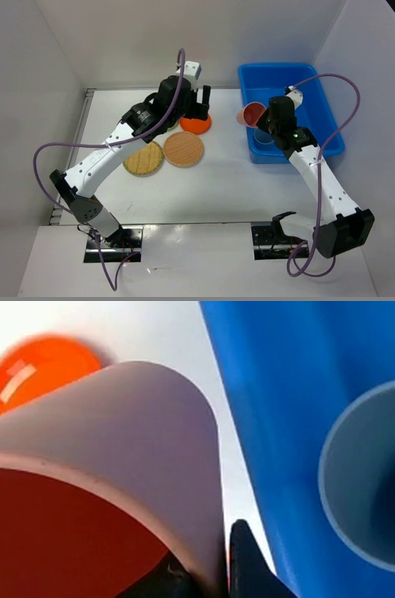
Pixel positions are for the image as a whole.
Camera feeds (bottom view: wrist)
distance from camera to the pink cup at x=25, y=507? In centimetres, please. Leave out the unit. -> 17.1
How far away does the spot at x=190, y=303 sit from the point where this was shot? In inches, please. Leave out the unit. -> 18.3
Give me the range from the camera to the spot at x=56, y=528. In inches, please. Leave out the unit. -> 7.0
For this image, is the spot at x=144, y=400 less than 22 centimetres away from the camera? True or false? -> true
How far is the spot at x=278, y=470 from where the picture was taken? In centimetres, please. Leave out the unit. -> 26.1
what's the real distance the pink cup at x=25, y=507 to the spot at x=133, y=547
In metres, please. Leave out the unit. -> 0.036
